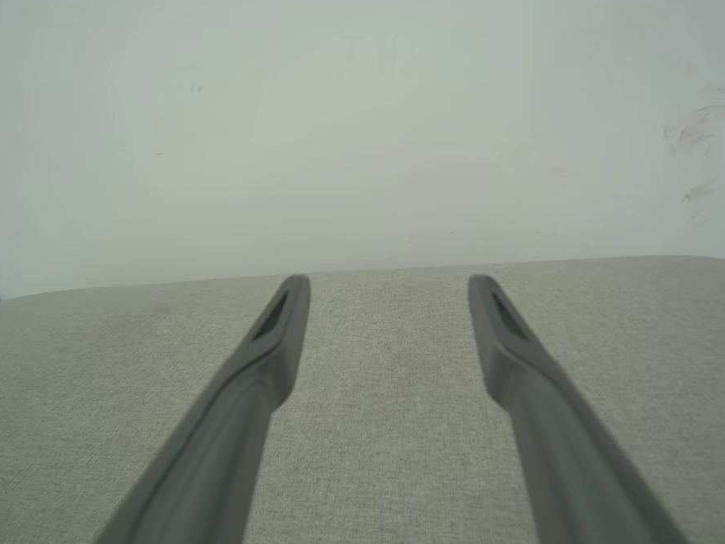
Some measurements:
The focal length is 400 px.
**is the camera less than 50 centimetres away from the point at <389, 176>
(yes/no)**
No

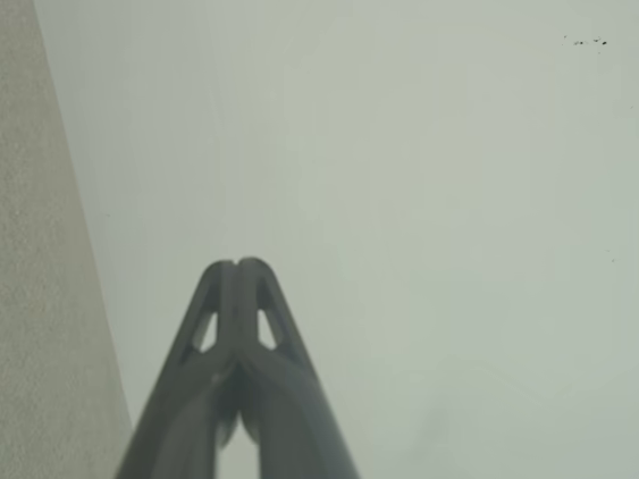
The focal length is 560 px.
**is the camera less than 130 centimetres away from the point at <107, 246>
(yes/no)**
Yes

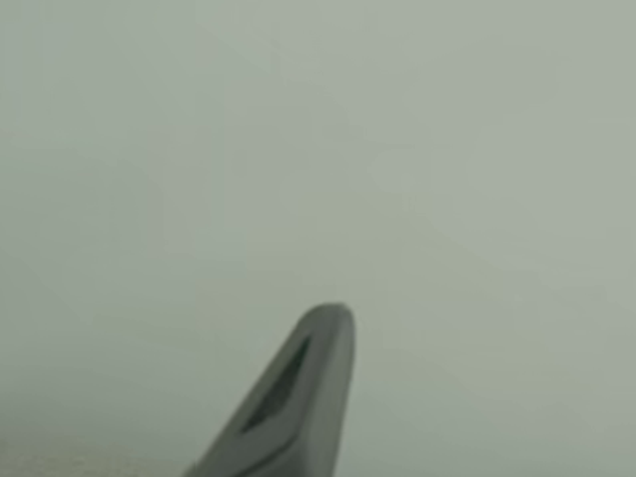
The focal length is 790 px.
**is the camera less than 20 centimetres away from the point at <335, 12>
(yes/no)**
No

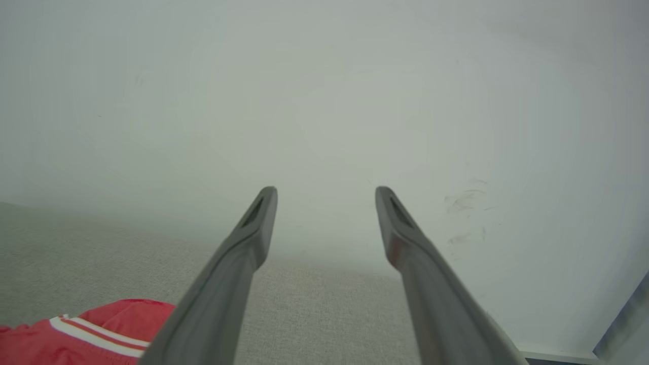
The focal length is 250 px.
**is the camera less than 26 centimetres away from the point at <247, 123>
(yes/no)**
No

